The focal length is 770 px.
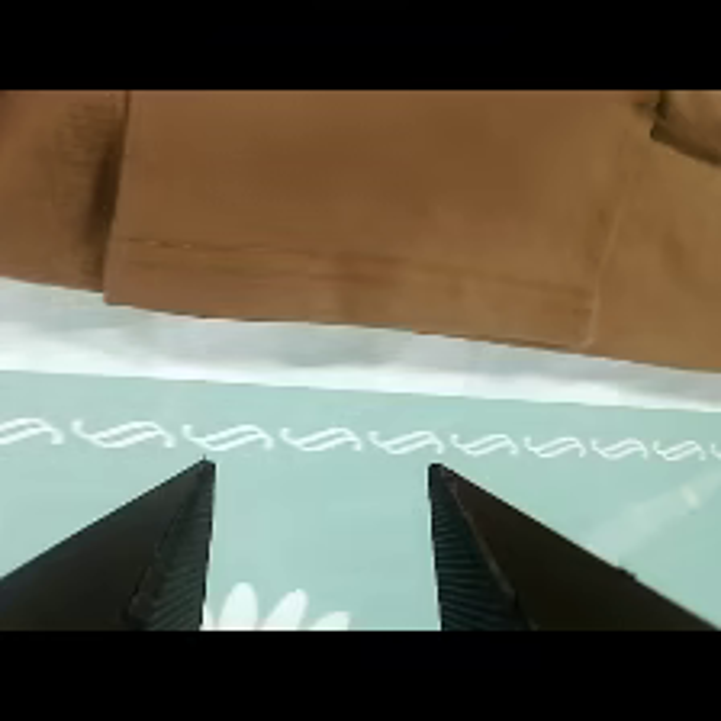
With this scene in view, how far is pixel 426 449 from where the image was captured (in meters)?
0.293

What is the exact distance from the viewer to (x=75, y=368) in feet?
0.782

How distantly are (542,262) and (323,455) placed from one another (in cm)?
10.6

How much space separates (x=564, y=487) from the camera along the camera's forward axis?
32.2 cm

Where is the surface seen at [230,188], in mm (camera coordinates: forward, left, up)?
(232, 32, 56)

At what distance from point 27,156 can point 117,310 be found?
0.170ft

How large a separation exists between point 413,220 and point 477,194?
26 mm

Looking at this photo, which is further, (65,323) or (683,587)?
(683,587)

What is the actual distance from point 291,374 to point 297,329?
1.6 centimetres

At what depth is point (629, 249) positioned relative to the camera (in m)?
0.301

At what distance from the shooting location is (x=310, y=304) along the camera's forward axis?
0.248 metres

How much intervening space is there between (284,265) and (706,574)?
0.856 feet

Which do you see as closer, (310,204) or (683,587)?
(310,204)

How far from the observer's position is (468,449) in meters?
0.300

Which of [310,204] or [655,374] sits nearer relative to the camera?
[310,204]

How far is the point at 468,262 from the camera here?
267mm

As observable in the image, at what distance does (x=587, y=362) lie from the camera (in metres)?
0.316

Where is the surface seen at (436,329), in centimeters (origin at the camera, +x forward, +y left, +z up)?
(27.1, -3.5, 1.5)

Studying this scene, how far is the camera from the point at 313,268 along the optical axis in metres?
0.245

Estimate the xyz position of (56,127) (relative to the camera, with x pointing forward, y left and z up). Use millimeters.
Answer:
(216, 78, 69)

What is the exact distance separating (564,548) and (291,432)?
0.621 feet
